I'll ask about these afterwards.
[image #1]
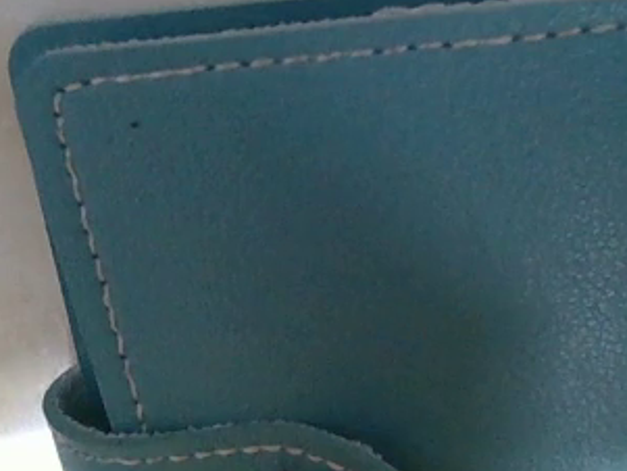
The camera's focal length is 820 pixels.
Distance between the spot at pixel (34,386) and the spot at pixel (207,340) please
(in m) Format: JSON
{"value_m": 0.034}
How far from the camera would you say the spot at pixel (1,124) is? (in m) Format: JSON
{"value_m": 0.093}
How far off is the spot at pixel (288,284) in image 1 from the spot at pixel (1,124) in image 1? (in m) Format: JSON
{"value_m": 0.038}
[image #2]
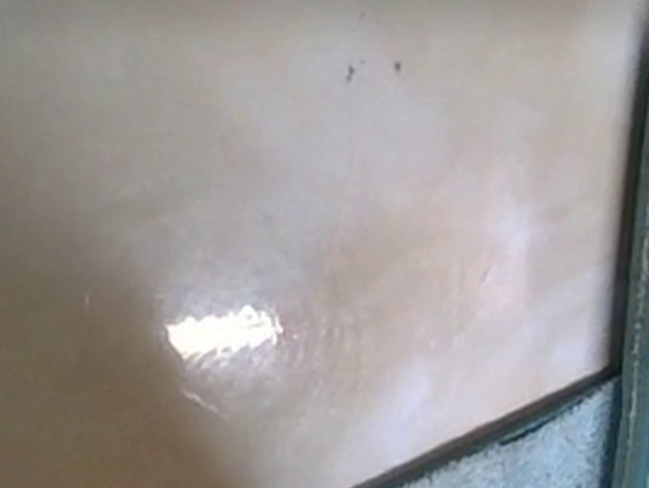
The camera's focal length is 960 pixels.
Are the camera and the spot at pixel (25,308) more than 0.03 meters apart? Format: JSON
{"value": true}
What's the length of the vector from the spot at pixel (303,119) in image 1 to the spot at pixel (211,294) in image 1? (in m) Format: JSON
{"value_m": 0.020}
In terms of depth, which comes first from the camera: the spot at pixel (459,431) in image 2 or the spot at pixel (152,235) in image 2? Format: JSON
{"value": "spot at pixel (152,235) in image 2"}
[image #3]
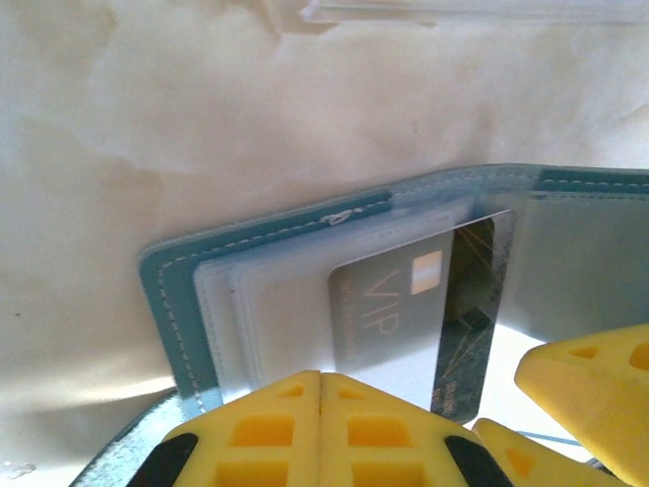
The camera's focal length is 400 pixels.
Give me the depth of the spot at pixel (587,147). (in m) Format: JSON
{"value_m": 0.122}
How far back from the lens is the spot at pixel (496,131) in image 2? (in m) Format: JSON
{"value_m": 0.089}
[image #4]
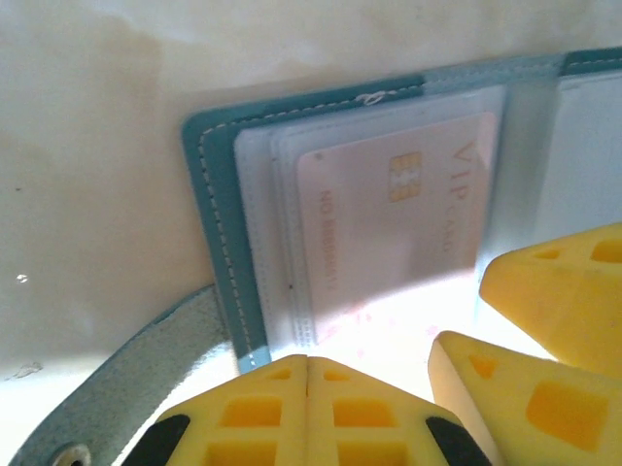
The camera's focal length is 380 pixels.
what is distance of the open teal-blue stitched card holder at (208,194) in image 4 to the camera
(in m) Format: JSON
{"value_m": 0.082}
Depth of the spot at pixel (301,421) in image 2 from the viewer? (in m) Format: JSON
{"value_m": 0.087}
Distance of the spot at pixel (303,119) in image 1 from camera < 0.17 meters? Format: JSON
{"value": true}
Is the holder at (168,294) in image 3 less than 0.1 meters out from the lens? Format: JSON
{"value": true}
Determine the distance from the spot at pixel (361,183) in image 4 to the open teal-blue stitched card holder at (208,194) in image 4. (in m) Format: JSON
{"value_m": 0.034}
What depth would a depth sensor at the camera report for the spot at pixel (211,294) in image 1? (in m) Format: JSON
{"value_m": 0.082}
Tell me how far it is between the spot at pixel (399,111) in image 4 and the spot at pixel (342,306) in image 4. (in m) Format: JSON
{"value_m": 0.049}
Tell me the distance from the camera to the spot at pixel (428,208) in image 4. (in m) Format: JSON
{"value_m": 0.094}
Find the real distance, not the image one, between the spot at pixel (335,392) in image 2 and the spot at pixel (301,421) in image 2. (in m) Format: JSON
{"value_m": 0.004}
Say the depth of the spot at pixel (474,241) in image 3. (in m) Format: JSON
{"value_m": 0.101}
